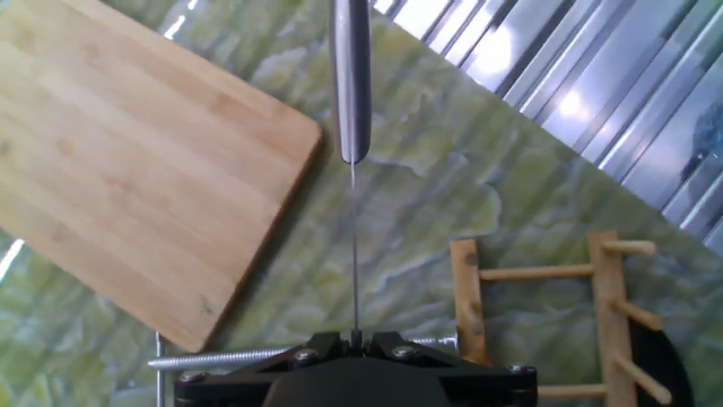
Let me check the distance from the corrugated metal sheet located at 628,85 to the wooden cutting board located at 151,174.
About 42.4cm, straight-line.

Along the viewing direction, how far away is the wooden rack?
It's 40.2cm away.

